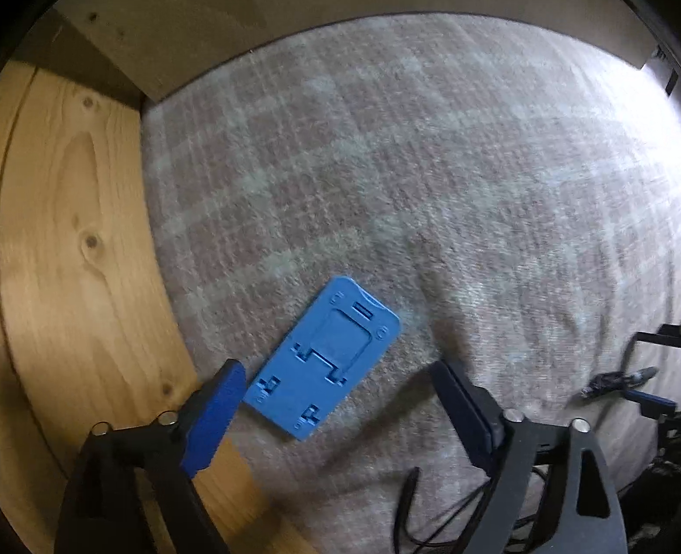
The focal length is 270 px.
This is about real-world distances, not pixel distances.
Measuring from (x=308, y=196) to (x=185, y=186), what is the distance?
6.2cm

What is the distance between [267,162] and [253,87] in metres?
0.047

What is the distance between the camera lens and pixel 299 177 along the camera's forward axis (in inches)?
4.25

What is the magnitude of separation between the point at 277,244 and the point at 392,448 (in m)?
0.112

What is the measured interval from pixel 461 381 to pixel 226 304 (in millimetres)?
102

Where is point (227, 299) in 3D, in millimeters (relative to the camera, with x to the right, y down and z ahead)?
(-50, 10, 111)

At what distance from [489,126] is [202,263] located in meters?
0.151

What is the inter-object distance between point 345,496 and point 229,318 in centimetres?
11.7

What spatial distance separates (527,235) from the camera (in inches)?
4.04

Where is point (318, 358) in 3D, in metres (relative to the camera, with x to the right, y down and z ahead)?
(-0.009, 0.033, 0.106)

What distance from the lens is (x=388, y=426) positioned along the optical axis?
112 millimetres

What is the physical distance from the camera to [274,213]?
4.28 inches

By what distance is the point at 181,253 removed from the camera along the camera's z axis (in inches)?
4.35

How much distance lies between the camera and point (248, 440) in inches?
4.47

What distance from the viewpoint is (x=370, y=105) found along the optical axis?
105mm

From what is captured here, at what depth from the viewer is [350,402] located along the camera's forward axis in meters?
0.111

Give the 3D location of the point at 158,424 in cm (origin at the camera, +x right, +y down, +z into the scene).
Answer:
(-5.8, 4.6, 6.1)

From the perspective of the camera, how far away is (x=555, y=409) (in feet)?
0.330
